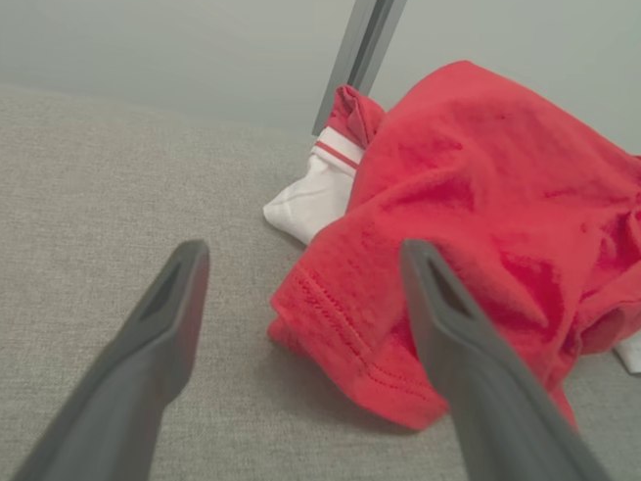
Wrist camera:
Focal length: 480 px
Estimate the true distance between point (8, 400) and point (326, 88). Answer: About 59.4 cm.
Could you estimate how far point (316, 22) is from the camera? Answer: The camera is 61.6 cm from point (316, 22).
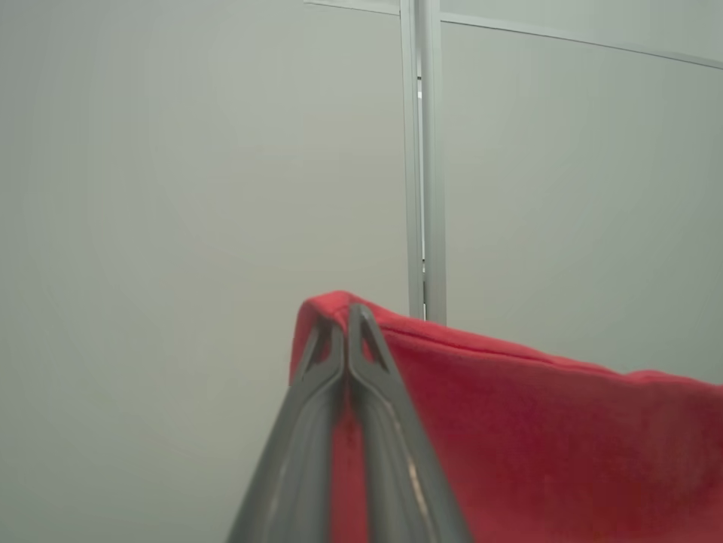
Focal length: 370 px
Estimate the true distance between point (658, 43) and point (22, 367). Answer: About 134.6 cm.
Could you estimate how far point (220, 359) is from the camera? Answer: The camera is 57.5 cm from point (220, 359).
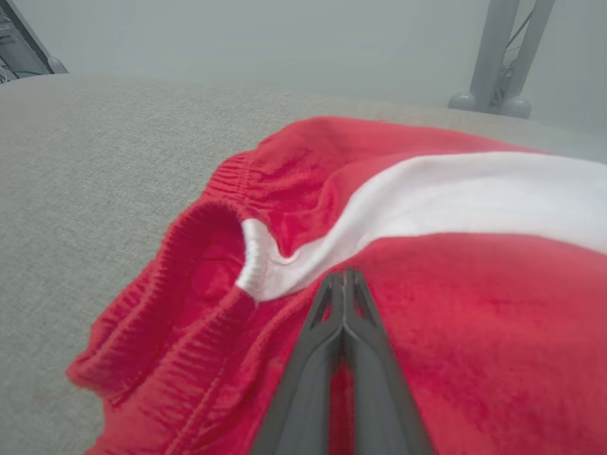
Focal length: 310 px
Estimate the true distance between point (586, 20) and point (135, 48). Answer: About 76.4 cm.
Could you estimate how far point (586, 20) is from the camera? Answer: The camera is 30.7 cm from point (586, 20).
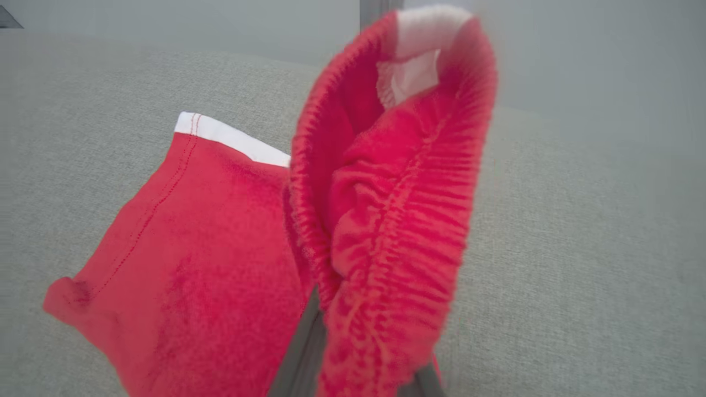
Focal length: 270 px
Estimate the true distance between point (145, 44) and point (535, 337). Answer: About 42.3 cm.
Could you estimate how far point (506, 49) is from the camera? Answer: The camera is 41.9 cm from point (506, 49).
